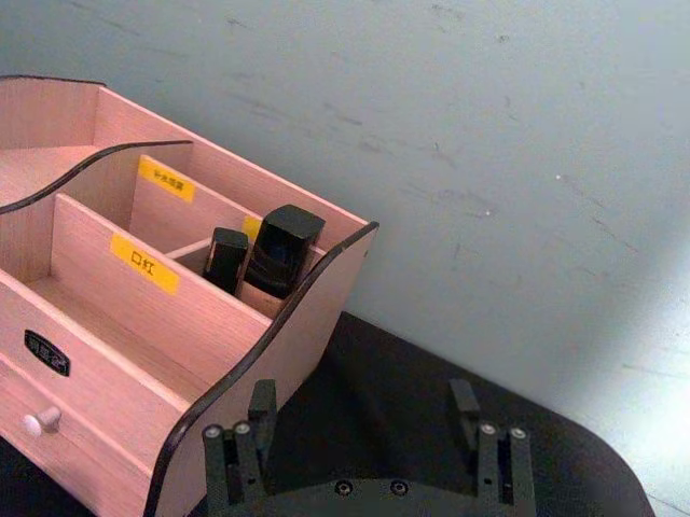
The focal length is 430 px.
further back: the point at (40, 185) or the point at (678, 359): point at (678, 359)
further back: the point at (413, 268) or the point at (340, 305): point at (413, 268)
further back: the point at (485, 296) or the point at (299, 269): point at (485, 296)
